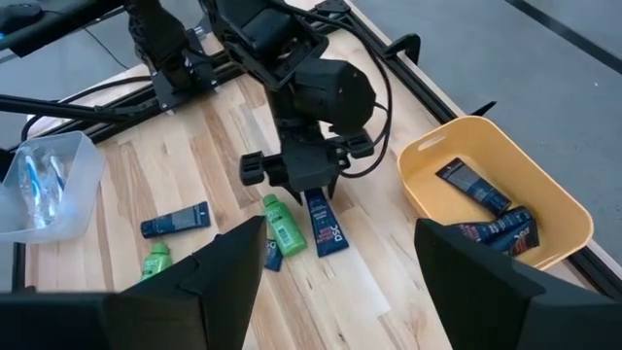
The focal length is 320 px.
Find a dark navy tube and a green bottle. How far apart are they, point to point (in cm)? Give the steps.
Dark navy tube: at (457, 173), depth ~ 46.4 cm
Green bottle: at (288, 236), depth ~ 44.9 cm
Gap in the image plane ~ 26.3 cm
Depth gap = 46.4 - 44.9 = 1.5 cm
Straight-line distance = sqrt(gap in the image plane**2 + depth gap**2) = sqrt(26.3**2 + 1.5**2) = 26.3 cm
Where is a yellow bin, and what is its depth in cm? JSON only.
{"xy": [469, 139], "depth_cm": 45.8}
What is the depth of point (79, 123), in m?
0.64
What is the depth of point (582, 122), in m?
1.46
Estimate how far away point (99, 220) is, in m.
0.55
